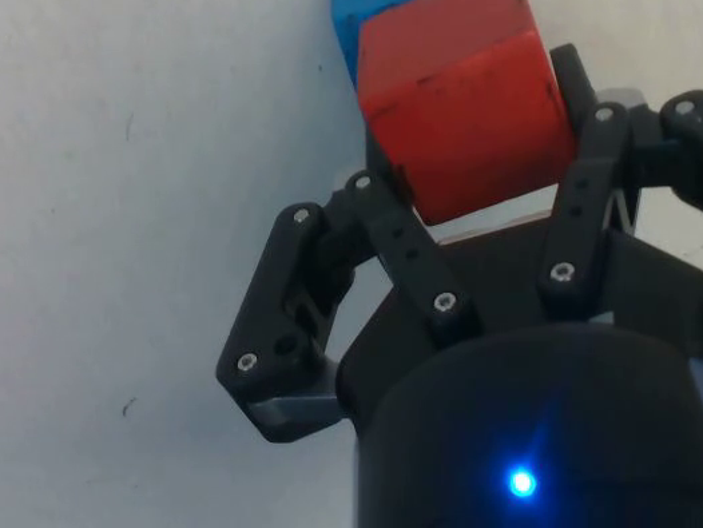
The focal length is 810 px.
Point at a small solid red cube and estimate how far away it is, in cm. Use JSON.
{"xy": [461, 103], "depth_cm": 19.1}
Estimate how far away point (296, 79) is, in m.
0.321
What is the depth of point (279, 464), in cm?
47.1
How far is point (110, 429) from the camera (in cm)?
44.6
